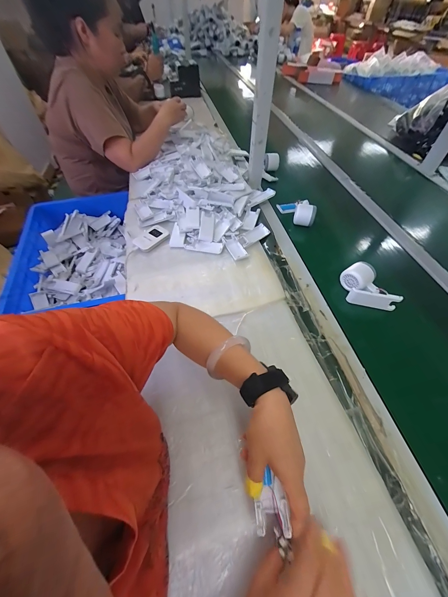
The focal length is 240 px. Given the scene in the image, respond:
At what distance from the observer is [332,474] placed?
13.81 inches

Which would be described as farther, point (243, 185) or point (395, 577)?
point (243, 185)

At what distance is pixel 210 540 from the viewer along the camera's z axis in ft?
1.019

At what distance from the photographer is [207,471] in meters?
0.358

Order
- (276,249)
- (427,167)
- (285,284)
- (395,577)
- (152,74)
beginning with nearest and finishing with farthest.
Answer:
(395,577) → (285,284) → (276,249) → (427,167) → (152,74)

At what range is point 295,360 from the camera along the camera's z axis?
1.519 ft

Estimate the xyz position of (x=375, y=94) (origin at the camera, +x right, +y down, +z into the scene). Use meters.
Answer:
(1.054, -1.421, 1.677)

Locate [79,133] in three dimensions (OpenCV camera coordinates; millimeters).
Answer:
(-496, -567, 828)

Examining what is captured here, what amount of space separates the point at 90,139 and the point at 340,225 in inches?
36.50

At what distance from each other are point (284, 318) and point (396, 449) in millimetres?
276

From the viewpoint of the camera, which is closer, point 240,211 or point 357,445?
point 357,445

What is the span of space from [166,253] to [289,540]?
583mm

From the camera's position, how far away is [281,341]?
0.486 m

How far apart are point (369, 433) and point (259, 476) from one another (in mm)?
225

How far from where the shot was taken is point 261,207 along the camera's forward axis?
2.469 feet

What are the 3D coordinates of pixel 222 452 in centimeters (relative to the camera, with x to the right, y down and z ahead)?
(-0.2, 24.0, 37.3)

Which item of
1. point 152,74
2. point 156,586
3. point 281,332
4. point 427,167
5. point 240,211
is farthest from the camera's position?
point 152,74

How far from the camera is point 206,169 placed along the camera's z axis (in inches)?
31.30

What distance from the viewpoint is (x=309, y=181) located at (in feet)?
2.598

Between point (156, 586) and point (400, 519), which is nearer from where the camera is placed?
point (156, 586)

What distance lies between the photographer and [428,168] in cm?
92.2

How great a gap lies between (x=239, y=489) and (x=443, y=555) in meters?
0.264

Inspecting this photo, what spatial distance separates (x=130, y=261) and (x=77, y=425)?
0.471 metres
